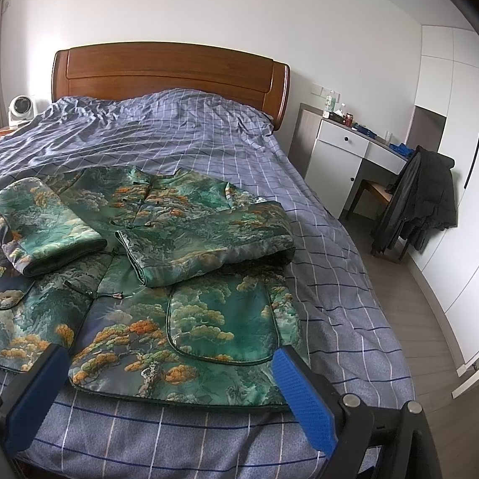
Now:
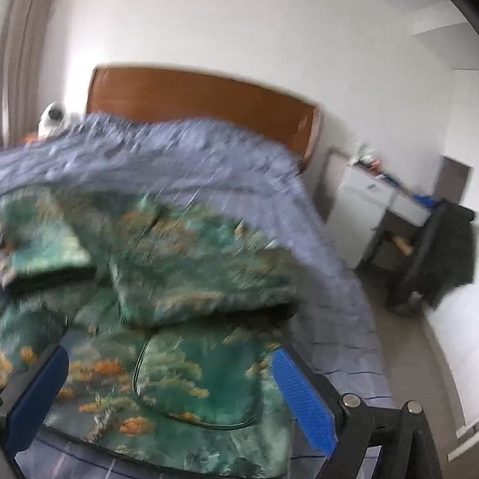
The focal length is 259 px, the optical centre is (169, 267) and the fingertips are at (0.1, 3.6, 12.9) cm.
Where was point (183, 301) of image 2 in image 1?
[195, 258]
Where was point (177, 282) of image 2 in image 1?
[184, 242]
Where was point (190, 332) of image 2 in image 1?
[205, 285]
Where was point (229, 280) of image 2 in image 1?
[231, 235]
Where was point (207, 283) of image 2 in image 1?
[212, 240]
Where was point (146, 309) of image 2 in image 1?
[164, 269]
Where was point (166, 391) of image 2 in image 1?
[198, 338]
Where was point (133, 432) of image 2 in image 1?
[178, 379]
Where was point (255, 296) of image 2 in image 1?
[258, 245]
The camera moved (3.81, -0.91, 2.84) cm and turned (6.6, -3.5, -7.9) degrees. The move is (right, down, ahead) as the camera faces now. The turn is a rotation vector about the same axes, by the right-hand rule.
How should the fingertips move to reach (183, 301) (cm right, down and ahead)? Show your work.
In image 1: (195, 258)
Lens distortion: small
With the camera's turn undone = (195, 258) rotated by (-6.6, 3.5, 7.9) degrees = (210, 293)
Parallax in x = 210 - 183 = 27 px
Pixels from centre = 210 - 169 = 41 px
Depth = (focal length * move right - pixels from centre * move ahead) / parallax = (259 * 3.81 - 41 * 2.84) / 27 = (986.79 - 116.44) / 27 = 870.35 / 27 = 32.2 cm
Right of the camera = (x - centre x) * depth / focal length = (183 - 169) * 32.2 / 259 = 1.7 cm
Down from the camera = (y - centre y) * depth / focal length = (301 - 267) * 32.2 / 259 = 4.2 cm
From the fingertips = (right, down, depth) - fingertips = (1.7, 4.2, 32.2) - (0.1, 3.6, 12.9) = (1.6, 0.6, 19.3) cm
Between the fingers? no
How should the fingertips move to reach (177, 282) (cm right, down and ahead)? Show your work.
In image 1: (184, 242)
Lens distortion: small
With the camera's turn undone = (184, 242) rotated by (-6.6, 3.5, 7.9) degrees = (201, 275)
Parallax in x = 201 - 177 = 24 px
Pixels from centre = 201 - 169 = 32 px
Depth = (focal length * move right - pixels from centre * move ahead) / parallax = (259 * 3.81 - 32 * 2.84) / 24 = (986.79 - 90.88) / 24 = 895.91 / 24 = 37.3 cm
Right of the camera = (x - centre x) * depth / focal length = (177 - 169) * 37.3 / 259 = 1.2 cm
Down from the camera = (y - centre y) * depth / focal length = (282 - 267) * 37.3 / 259 = 2.2 cm
From the fingertips = (right, down, depth) - fingertips = (1.2, 2.2, 37.3) - (0.1, 3.6, 12.9) = (1.1, -1.4, 24.4) cm
Between the fingers? no
